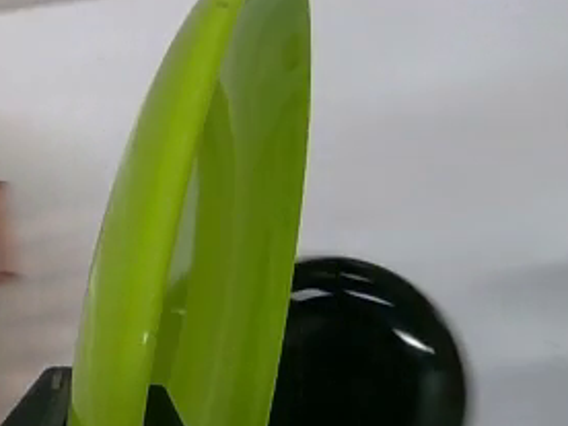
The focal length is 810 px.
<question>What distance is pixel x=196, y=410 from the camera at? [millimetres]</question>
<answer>It's about 186 millimetres away.</answer>
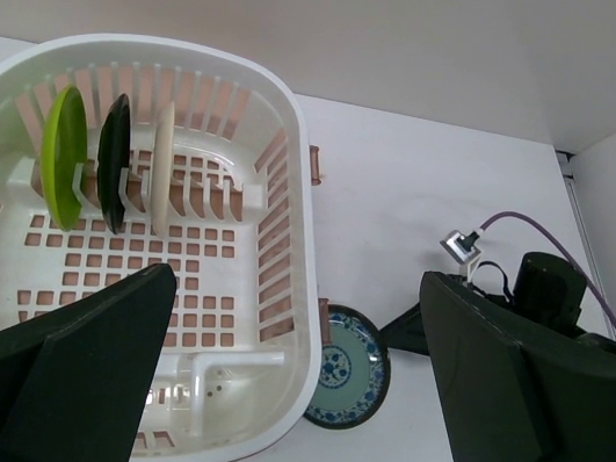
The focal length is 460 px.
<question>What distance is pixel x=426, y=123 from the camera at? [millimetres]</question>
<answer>It's about 803 millimetres away.</answer>
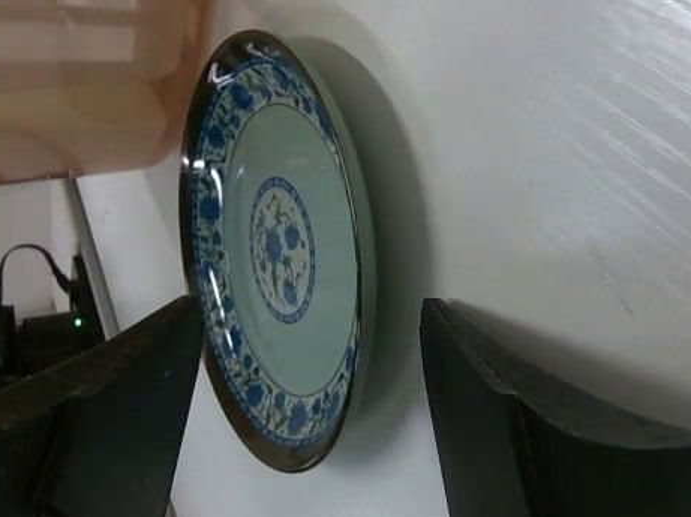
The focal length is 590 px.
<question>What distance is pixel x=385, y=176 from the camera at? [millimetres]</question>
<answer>It's about 161 millimetres away.</answer>
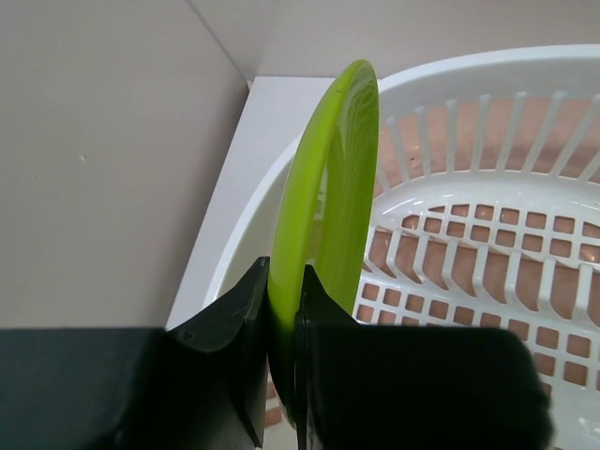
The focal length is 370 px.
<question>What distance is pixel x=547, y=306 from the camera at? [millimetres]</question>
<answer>It's about 303 millimetres away.</answer>
